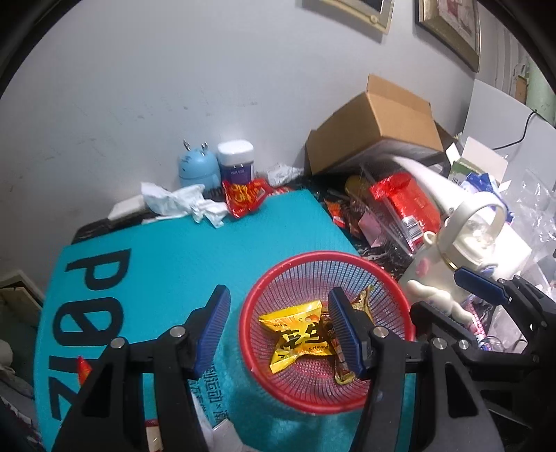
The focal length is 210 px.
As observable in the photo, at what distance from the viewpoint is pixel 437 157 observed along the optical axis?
36.7 cm

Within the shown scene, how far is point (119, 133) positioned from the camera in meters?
0.30

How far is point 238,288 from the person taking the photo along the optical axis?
0.921ft

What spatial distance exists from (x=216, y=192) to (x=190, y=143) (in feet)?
0.42

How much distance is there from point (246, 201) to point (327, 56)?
37.9cm

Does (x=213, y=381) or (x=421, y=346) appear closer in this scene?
(x=421, y=346)

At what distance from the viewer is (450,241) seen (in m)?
0.17

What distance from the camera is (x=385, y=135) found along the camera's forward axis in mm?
274

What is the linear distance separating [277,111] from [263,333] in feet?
1.38

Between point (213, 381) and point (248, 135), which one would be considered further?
point (248, 135)

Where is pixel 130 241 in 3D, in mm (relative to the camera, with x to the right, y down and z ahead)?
(-272, 12, 329)

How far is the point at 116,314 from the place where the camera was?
0.23 m

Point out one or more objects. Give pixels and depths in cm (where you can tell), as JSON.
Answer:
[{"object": "teal mat", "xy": [180, 250], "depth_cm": 32.3}, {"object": "red mesh basket", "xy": [325, 330]}, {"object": "loose red snack bag", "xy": [243, 198], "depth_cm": 37.8}, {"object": "gold-brown wrapper", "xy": [344, 369]}, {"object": "yellow snack packet", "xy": [296, 339], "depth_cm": 19.1}]

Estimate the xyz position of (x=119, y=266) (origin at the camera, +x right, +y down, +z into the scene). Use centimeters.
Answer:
(-26.7, 5.3, 28.8)

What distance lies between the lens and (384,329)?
74mm

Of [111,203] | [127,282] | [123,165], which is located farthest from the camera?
[111,203]

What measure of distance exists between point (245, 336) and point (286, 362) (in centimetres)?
5.2

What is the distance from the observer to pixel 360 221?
361 millimetres
